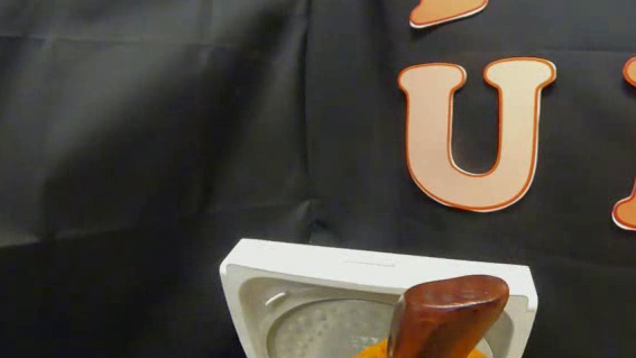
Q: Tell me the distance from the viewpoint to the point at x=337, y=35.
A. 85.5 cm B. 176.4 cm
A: A
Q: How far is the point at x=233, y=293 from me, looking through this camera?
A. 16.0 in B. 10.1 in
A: B
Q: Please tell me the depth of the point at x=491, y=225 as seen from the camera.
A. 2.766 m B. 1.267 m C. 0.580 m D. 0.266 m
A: C
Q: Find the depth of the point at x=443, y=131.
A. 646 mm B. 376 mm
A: A
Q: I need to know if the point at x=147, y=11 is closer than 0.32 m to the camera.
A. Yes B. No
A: B
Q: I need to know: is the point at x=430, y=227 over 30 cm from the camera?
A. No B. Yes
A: B
